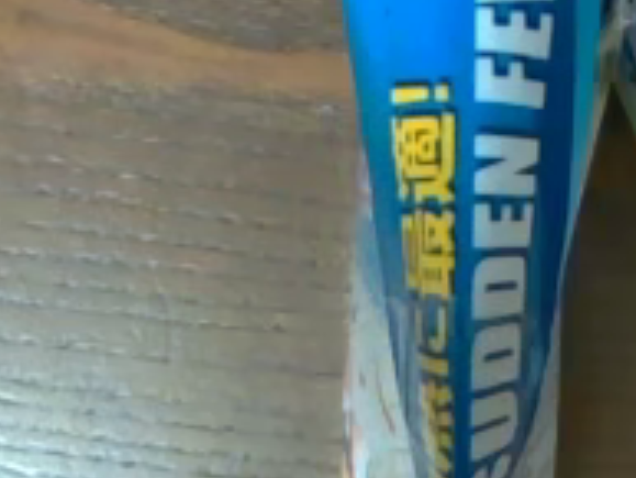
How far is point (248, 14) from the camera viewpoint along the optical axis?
0.18m

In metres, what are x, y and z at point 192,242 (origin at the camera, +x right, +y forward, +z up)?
(-0.020, 0.179, -0.001)

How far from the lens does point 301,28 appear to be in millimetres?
176

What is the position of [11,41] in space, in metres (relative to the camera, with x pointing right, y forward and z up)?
(-0.048, 0.178, 0.031)

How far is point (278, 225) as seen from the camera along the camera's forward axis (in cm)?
17.9

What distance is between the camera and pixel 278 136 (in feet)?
0.58

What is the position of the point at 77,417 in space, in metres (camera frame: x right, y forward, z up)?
(-0.039, 0.183, -0.029)

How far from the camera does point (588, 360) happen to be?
179 mm

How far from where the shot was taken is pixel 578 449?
0.592 ft

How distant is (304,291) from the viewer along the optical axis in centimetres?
18.0

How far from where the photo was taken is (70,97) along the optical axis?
17.8 centimetres

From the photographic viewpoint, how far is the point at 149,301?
0.18 m
